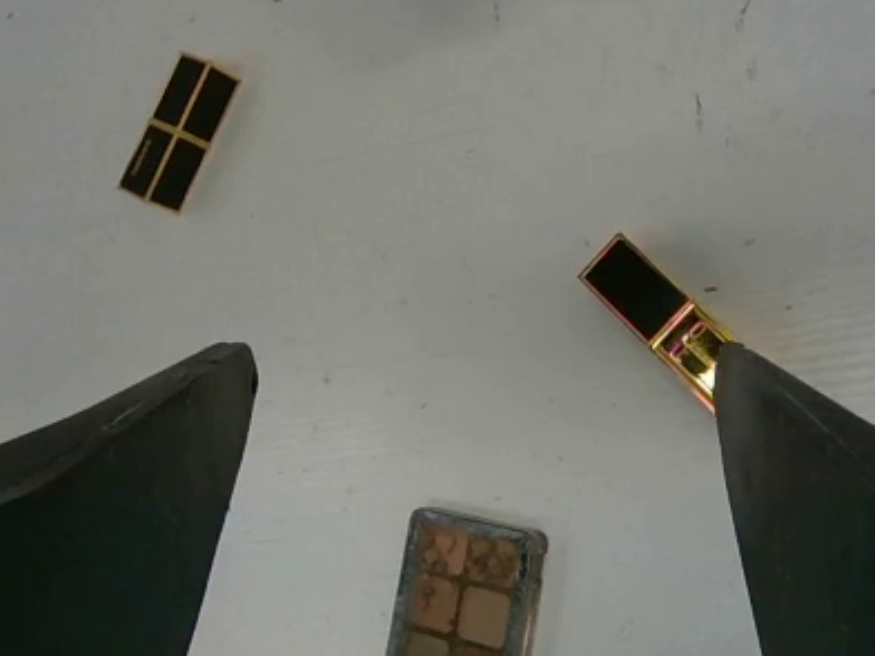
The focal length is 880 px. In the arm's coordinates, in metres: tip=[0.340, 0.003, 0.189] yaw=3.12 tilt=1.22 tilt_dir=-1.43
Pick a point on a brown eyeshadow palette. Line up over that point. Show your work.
Brown eyeshadow palette: at (470, 574)
Going straight down, the gripper lands at: (707, 454)
Error right in the image ≈ -0.088 m
Error up in the image ≈ -0.041 m
Image right, in the arm's axes = (cos(yaw), sin(yaw)) = (cos(3.12), sin(3.12)) = (-1.000, 0.022)
Image up, in the arm's axes = (-sin(yaw), cos(yaw)) = (-0.022, -1.000)
Move = error right × image right + error up × image up = -0.088 × (-1.000, 0.022) + (-0.041) × (-0.022, -1.000) = (0.089, 0.039) m
Goal = tip + move = (0.340, 0.003) + (0.089, 0.039) = (0.429, 0.042) m
Distance to move = √(0.089² + 0.039²) = 0.097 m
Lined up before the move (within 0.02 m)? 0.097 ≥ 0.02, so no
